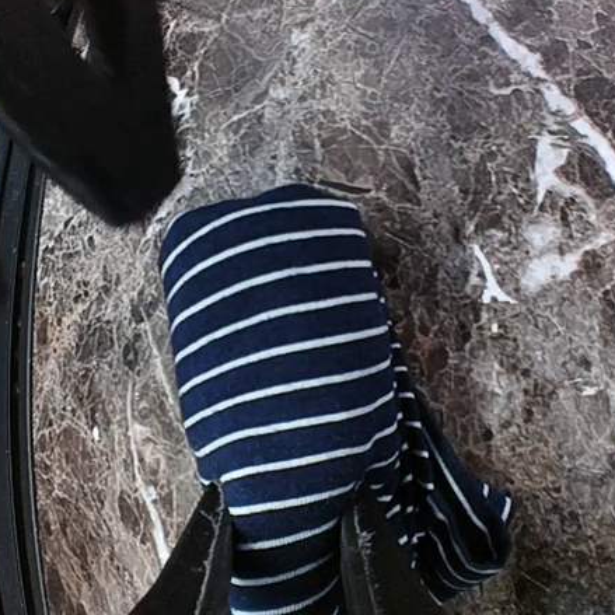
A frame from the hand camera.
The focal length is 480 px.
How far must the fingertips go to be at the underwear at (269, 349)? A rough figure will do. ~4cm
